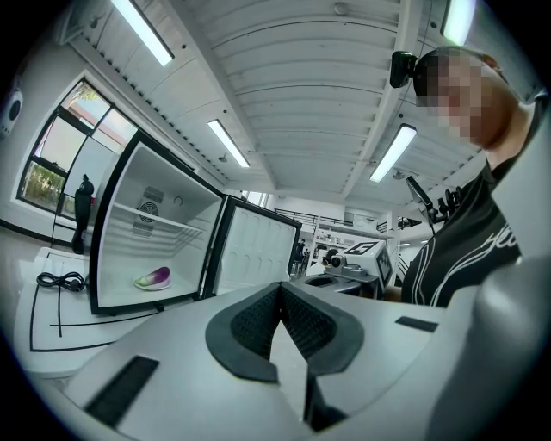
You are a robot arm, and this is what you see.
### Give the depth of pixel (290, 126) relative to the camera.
1.84m

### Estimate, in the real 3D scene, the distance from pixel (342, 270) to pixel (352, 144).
2.41m

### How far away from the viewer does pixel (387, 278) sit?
0.17m

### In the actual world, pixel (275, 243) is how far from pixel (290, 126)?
2.03m

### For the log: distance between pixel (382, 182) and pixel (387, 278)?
3.23m

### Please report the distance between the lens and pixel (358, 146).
1.83m

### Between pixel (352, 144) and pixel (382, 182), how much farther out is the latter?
0.55m

